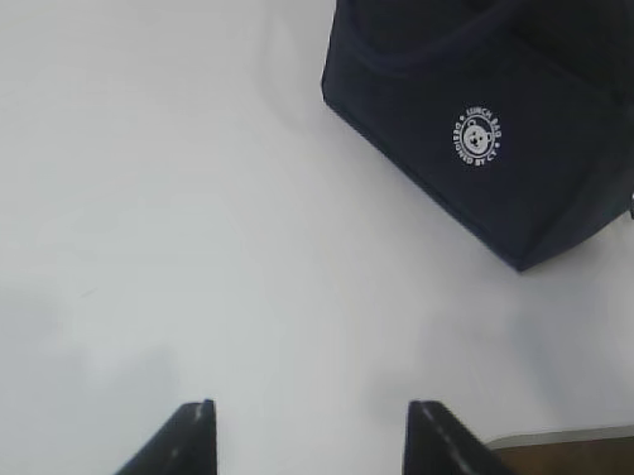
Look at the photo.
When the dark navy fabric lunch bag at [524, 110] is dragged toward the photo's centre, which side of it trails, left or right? Right
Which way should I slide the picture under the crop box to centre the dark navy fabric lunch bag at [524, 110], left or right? Left
